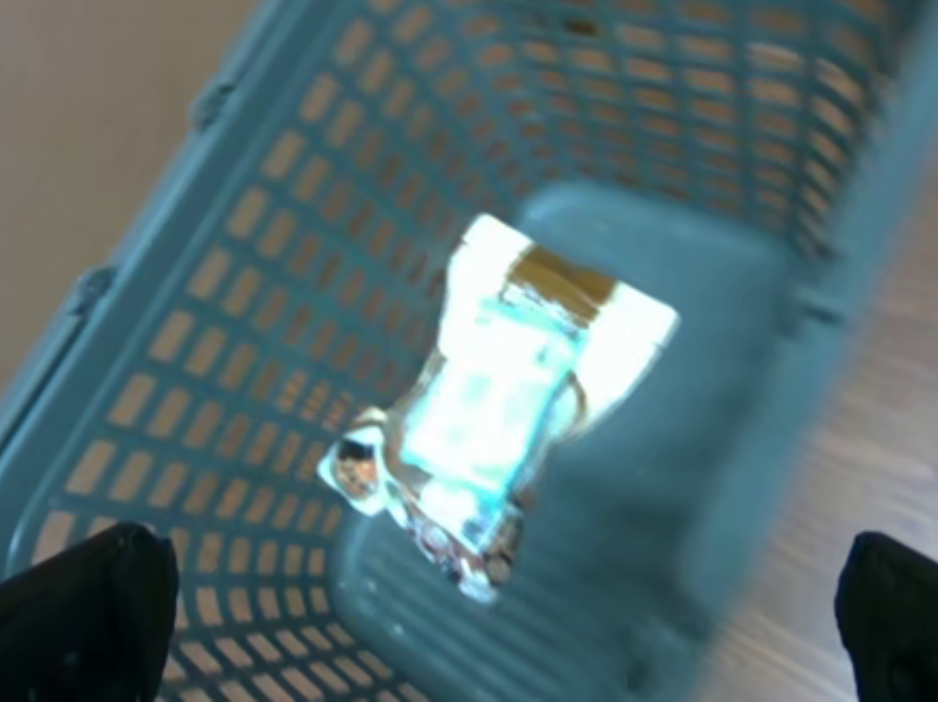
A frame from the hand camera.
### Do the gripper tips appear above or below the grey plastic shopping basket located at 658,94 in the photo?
below

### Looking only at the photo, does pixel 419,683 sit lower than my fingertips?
yes

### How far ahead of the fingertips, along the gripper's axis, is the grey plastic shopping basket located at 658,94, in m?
approx. 0.334 m

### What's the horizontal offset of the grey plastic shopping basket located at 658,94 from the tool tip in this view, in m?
right: 0.093 m

